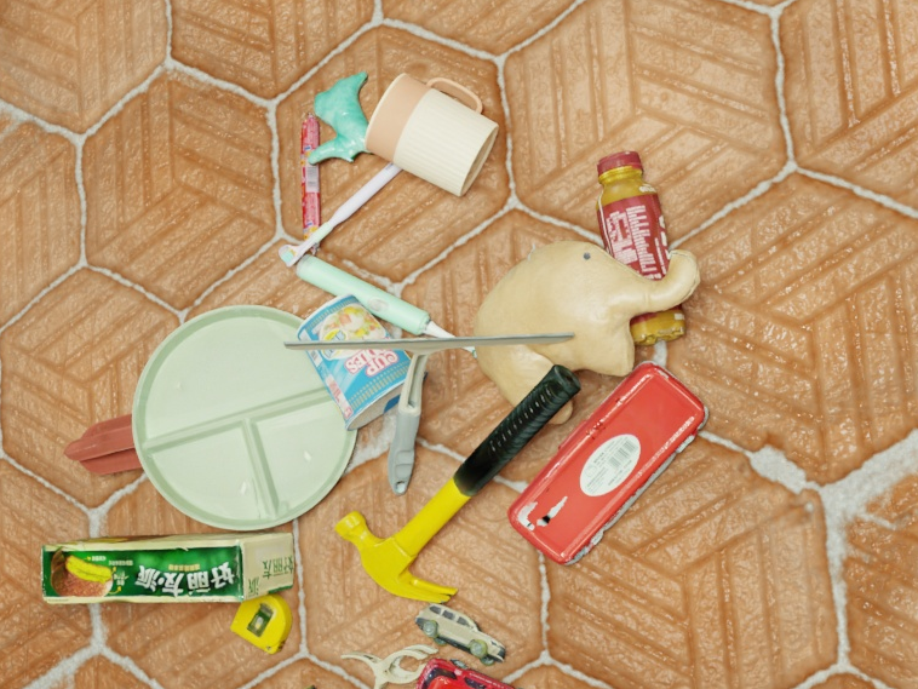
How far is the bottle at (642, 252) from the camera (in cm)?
101.4
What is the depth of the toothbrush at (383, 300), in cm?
111.1
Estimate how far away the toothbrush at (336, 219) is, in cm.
113.8
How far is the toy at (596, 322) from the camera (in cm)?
98.8
